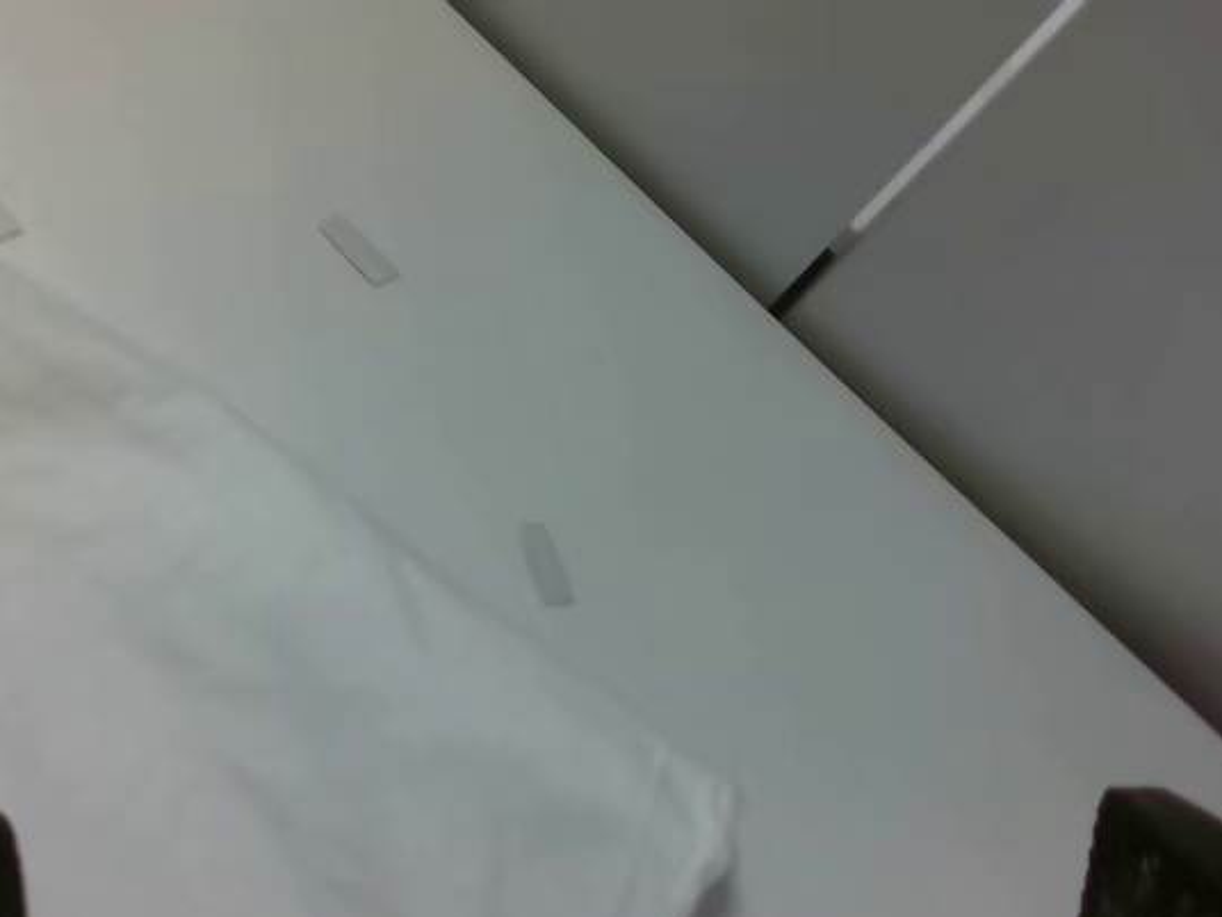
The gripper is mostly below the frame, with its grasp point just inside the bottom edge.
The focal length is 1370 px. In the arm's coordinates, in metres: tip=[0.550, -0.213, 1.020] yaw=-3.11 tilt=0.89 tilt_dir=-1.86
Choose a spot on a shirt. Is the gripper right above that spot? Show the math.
Shirt: pixel (238, 687)
Going straight down, the gripper lands: below the picture
Error right in the picture: about 0.018 m
Error up in the picture: about 0.115 m
Picture right, in the arm's axes = (cos(yaw), sin(yaw)) = (cos(-3.11), sin(-3.11)) = (-1.000, -0.032)
Picture up, in the arm's axes = (-sin(yaw), cos(yaw)) = (0.032, -1.000)
Move = error right * picture right + error up * picture up = 0.018 * (-1.000, -0.032) + 0.115 * (0.032, -1.000) = (-0.014, -0.116) m
Target = tip + move = (0.550, -0.213) + (-0.014, -0.116) = (0.536, -0.329) m
Length of the move = sqrt((-0.014)^2 + (-0.116)^2) = 0.117 m
Lined up (within 0.02 m)? 0.117 >= 0.02, so no
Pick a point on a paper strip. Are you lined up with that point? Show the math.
Paper strip: pixel (548, 564)
Going straight down, the gripper lands: below the picture
Error right in the picture: about 0.120 m
Error up in the picture: about 0.172 m
Picture right, in the arm's axes = (cos(yaw), sin(yaw)) = (cos(-3.11), sin(-3.11)) = (-1.000, -0.032)
Picture up, in the arm's axes = (-sin(yaw), cos(yaw)) = (0.032, -1.000)
Move = error right * picture right + error up * picture up = 0.120 * (-1.000, -0.032) + 0.172 * (0.032, -1.000) = (-0.114, -0.176) m
Target = tip + move = (0.550, -0.213) + (-0.114, -0.176) = (0.436, -0.389) m
Length of the move = sqrt((-0.114)^2 + (-0.176)^2) = 0.210 m
Lined up (within 0.02 m)? 0.210 >= 0.02, so no
